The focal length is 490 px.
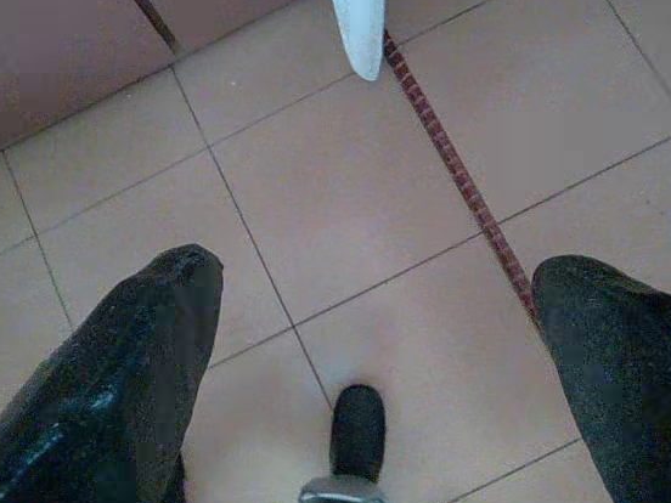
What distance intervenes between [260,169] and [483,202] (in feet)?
1.03

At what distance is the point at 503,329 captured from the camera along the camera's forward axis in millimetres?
649

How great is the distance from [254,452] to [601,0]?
2.586ft

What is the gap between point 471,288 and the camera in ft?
2.17

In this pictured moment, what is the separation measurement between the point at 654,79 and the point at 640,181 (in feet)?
0.48

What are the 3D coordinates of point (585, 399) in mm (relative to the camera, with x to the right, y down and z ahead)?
(43, 25, 86)

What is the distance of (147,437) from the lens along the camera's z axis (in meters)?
0.07

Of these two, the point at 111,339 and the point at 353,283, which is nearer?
the point at 111,339

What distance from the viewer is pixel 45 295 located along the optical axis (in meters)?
0.72

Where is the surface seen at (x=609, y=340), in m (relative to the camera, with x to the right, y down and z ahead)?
(0.042, 0.014, 0.076)

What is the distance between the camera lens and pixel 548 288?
95 millimetres

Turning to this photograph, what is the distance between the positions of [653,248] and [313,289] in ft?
1.48

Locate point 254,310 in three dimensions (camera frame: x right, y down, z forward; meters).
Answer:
(-0.113, 0.082, 0.689)

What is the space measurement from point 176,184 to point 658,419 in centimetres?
72.1

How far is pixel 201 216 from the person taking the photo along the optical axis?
71.3cm

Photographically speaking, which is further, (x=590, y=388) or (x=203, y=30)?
(x=203, y=30)

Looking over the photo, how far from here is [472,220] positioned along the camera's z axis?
0.67 metres

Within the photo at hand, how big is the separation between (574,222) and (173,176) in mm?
565

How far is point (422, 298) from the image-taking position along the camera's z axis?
2.183 feet

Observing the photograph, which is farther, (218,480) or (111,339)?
(218,480)

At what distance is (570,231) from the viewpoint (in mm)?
654
